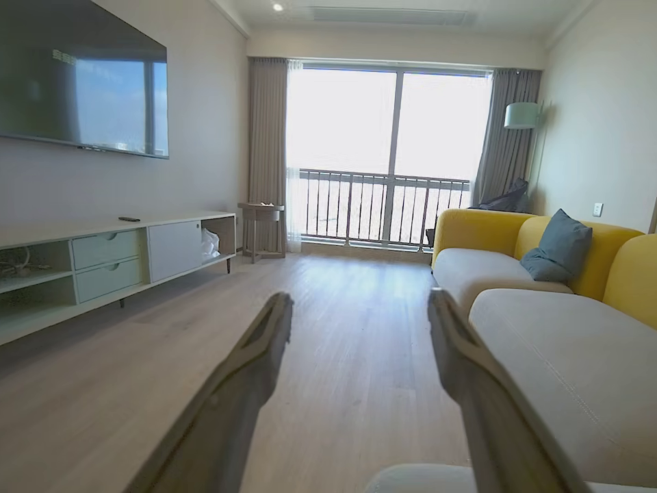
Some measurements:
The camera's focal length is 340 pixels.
what is distance of the surface at (567,147) to the camera
Measure in feet. 7.9 ft
Need the closer of the surface at (523,231) and the surface at (274,235) to the camera. the surface at (523,231)
How far do you reckon the surface at (588,179) is from the surface at (286,248) (feet)? 8.9 ft
Relative to the camera, is the surface at (588,179) farther off than the surface at (286,248)? no
Ranking the surface at (415,130) and the surface at (651,166) by distance from the camera, which comes out farther? the surface at (415,130)
If I drew a straight line from the surface at (567,147) to the surface at (274,235), how long would it be (feet)? 8.6 ft
